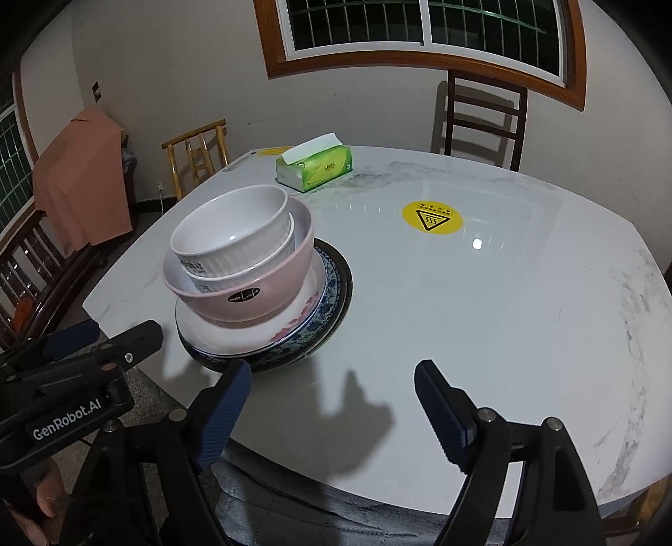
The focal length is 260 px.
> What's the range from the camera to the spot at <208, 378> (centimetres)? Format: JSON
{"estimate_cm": 23.7}
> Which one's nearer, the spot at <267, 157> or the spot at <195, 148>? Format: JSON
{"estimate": "spot at <267, 157>"}
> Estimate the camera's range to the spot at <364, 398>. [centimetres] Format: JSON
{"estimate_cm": 20.9}
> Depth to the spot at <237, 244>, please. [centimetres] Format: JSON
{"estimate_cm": 17.3}
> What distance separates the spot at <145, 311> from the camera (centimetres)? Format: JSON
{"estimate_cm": 31.4}
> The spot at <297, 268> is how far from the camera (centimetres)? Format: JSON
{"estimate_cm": 19.9}
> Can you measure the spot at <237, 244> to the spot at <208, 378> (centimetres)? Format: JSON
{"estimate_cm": 15.3}
